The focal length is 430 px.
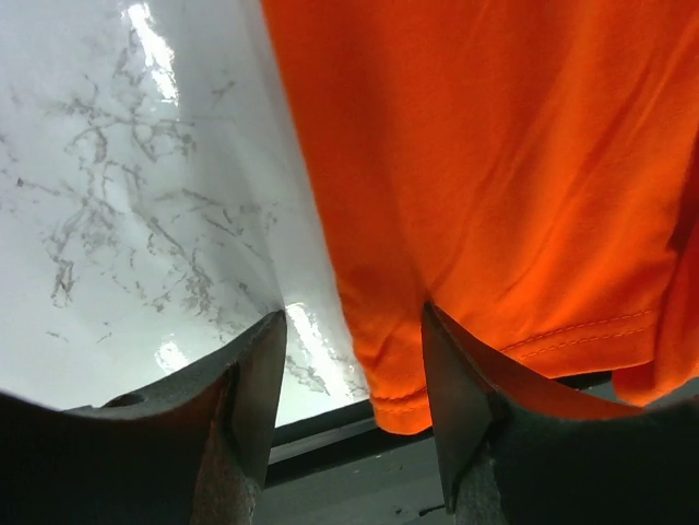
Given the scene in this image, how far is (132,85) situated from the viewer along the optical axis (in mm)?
102

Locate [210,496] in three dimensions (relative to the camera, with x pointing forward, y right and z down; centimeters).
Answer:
(7.4, -2.5, 4.0)

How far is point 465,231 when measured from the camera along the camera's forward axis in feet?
0.45

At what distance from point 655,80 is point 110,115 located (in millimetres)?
148

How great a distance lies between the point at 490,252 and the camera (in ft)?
0.47

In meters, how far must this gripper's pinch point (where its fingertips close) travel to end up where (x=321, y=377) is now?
0.04

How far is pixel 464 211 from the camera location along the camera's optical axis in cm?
13.4

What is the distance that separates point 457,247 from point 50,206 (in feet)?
0.39

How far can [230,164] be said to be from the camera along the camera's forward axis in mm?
117

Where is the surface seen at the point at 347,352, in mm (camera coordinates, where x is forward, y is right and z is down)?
(165, -3, 34)

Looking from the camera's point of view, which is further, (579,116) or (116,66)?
(579,116)

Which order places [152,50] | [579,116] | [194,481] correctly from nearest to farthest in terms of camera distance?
[194,481], [152,50], [579,116]

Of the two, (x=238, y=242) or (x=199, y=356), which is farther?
(x=199, y=356)

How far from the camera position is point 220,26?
0.321ft

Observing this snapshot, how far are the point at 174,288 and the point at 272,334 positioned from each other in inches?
1.51

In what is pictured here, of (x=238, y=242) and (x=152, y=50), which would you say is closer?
(x=152, y=50)

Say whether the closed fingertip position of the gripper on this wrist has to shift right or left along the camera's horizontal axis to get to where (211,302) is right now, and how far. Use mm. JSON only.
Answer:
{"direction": "left", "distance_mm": 46}

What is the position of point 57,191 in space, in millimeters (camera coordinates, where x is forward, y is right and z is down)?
(114, -80, -19)

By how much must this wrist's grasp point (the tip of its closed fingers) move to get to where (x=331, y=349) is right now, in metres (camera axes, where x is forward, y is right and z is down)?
(0.014, -0.008, 0.014)

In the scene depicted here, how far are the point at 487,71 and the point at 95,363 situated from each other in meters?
0.16

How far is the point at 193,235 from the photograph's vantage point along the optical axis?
0.417ft

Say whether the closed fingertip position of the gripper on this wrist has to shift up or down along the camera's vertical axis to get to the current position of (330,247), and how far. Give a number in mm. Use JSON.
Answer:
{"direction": "up", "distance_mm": 24}

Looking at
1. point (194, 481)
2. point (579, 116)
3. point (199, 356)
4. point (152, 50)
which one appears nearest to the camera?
point (194, 481)

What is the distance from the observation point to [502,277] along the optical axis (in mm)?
149

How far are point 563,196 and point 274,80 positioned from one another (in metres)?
0.10

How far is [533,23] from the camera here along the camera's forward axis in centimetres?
10.7

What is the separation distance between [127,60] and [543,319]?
6.20 inches
